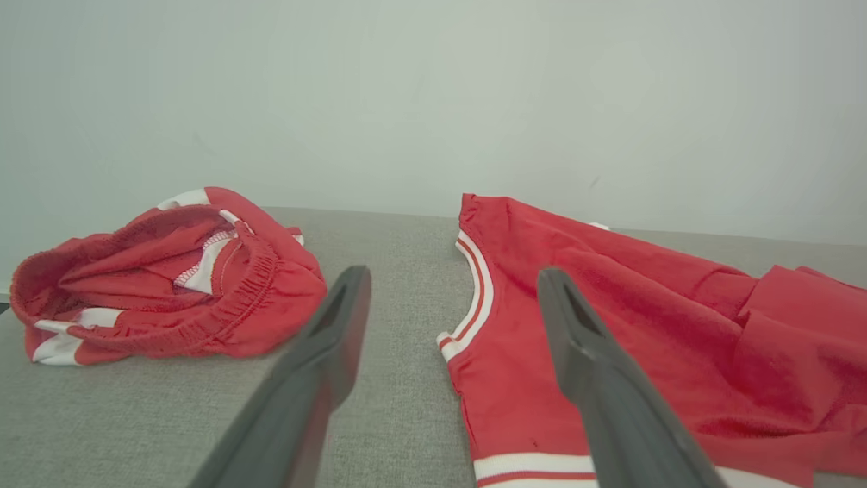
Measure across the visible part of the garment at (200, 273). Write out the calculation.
Physical size ≈ 19.4 cm
Endpoints: (12, 283), (318, 267)
Size in the image = √((318 - 12)² + (283 - 267)²) = 306 px
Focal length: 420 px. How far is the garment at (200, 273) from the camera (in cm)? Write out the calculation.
Depth = focal length × physical size / size in the image = 420 × 19.4 / 306 = 26.6 cm
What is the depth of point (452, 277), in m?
0.347
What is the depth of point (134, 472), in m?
0.199
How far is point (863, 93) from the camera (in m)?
0.594
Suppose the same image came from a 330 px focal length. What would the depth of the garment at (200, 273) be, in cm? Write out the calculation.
Depth = focal length × physical size / size in the image = 330 × 19.4 / 306 = 20.9 cm
